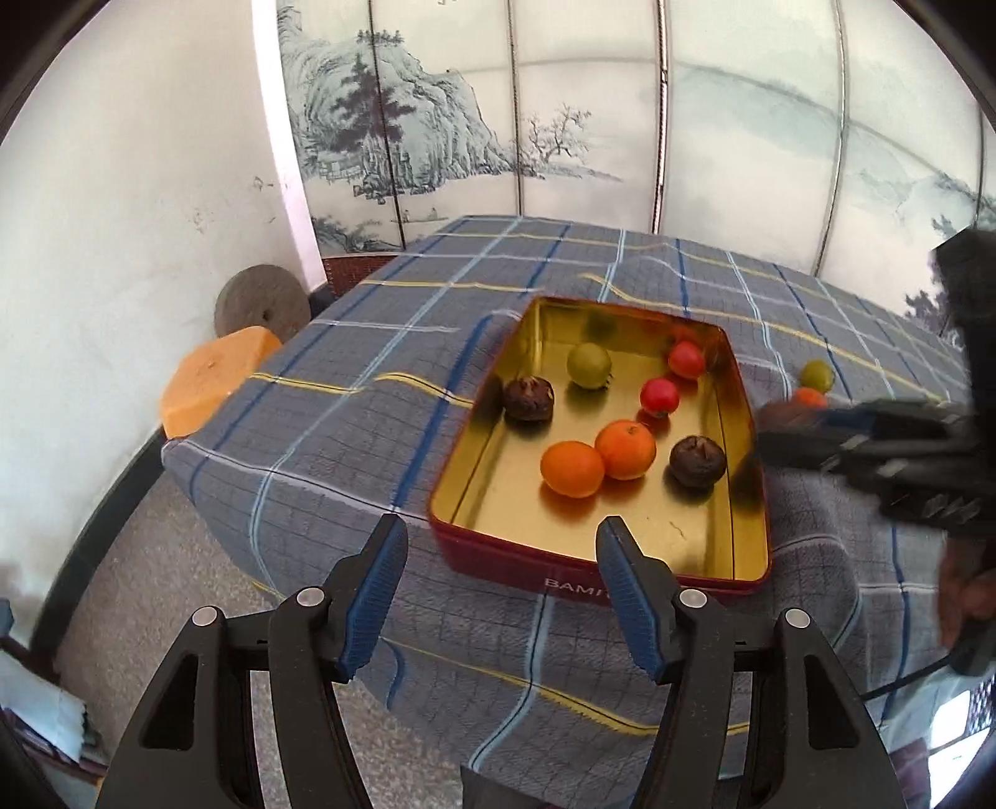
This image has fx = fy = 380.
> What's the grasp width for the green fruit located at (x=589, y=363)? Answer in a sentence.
The true width of the green fruit located at (x=589, y=363) is 3.5 cm.
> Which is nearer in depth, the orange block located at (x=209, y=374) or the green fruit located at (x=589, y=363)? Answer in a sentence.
Between the orange block located at (x=209, y=374) and the green fruit located at (x=589, y=363), the one closer to the camera is the green fruit.
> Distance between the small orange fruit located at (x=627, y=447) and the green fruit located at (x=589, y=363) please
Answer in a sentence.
distance from the small orange fruit located at (x=627, y=447) to the green fruit located at (x=589, y=363) is roughly 8.9 cm
